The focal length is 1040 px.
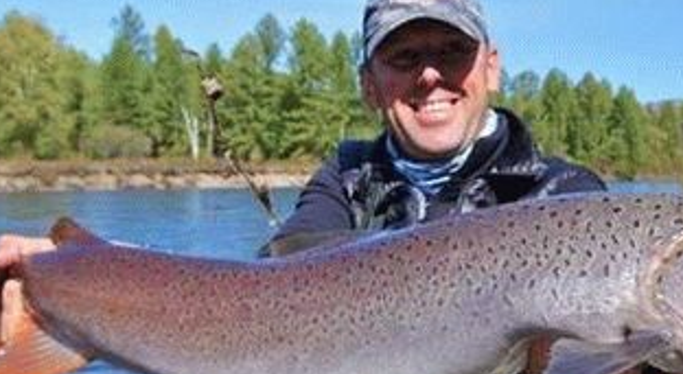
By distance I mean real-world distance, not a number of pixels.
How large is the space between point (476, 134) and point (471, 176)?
0.19 meters

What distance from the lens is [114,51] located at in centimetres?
7695

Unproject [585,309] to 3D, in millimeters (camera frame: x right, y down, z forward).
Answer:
(594, 299, 2484)

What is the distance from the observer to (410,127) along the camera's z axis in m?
3.63

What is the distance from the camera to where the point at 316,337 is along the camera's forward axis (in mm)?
2880

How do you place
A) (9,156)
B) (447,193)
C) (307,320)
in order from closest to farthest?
(307,320), (447,193), (9,156)

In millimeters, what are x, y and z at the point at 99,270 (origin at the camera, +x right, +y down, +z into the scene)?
(-770, 268, 3427)

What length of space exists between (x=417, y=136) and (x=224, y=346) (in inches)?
41.1

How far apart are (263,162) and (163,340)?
64.3 meters

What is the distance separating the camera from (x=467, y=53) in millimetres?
3631

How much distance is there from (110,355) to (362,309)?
98cm

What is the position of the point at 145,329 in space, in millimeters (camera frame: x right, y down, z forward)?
(-593, 434, 3241)

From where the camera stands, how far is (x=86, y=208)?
36088 mm

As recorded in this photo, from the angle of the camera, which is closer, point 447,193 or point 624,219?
point 624,219

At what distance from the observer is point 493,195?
11.4ft

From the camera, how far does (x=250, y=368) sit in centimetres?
299

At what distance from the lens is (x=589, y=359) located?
2355 millimetres

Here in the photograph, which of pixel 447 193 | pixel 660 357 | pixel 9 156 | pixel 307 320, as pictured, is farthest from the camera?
pixel 9 156

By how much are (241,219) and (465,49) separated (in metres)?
26.4

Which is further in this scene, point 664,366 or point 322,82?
point 322,82

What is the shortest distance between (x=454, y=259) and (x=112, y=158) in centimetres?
6832

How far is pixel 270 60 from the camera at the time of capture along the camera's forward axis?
245 feet
